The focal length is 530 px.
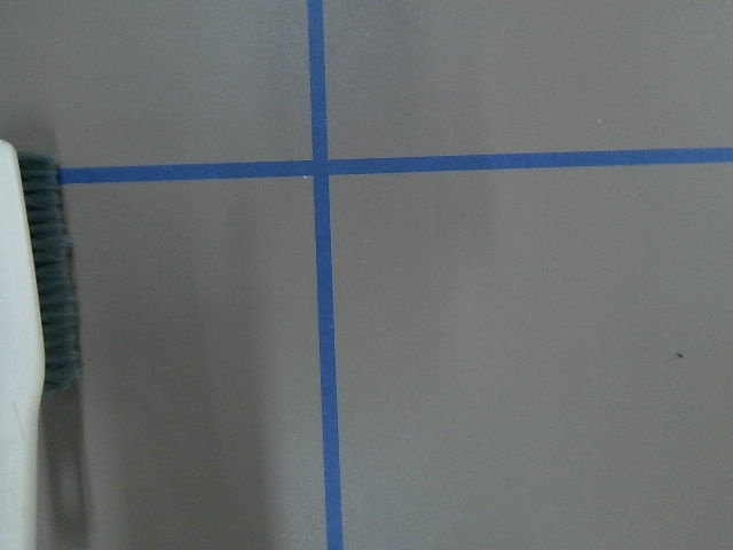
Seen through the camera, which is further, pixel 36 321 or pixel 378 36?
pixel 378 36

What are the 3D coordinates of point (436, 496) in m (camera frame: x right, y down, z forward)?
(0.044, 0.142, 0.338)

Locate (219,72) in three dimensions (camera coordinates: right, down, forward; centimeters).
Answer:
(-9.5, -12.8, 33.8)

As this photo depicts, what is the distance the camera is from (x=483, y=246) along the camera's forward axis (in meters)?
0.343

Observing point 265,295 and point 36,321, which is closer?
point 36,321

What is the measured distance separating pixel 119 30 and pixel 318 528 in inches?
13.39

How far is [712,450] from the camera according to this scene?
347 millimetres

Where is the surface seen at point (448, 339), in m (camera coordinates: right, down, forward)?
(0.052, 0.043, 0.341)

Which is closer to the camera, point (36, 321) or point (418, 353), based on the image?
point (36, 321)

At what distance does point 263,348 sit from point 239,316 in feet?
0.083

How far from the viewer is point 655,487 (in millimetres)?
344

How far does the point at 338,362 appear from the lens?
1.106 ft

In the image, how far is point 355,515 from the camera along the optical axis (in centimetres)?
33.5

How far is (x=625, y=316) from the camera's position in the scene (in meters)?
0.346

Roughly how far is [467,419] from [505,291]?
3.39 inches

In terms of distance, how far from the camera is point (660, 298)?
347mm

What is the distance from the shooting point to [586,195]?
34.7 centimetres

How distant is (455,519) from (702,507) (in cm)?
16.4

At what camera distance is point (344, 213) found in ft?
1.114

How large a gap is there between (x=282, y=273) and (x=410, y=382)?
10.7cm

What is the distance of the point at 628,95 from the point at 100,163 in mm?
345
